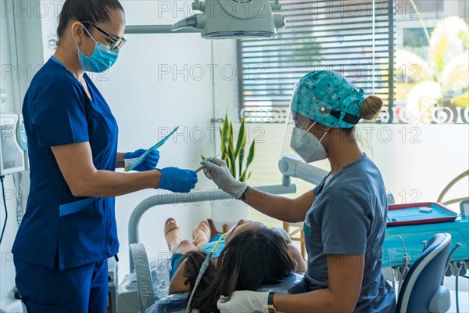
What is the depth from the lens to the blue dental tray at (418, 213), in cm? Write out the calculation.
Opposite edges: (387, 218), (456, 213)
Actual size across the line of sight: about 24.7 cm
Size in pixels = sqrt((456 - 387)^2 + (218 - 213)^2) = 69 px
Focal length: about 500 px
Depth = focal length * actual size / size in pixels = 500 * 24.7 / 69 = 179.0 cm
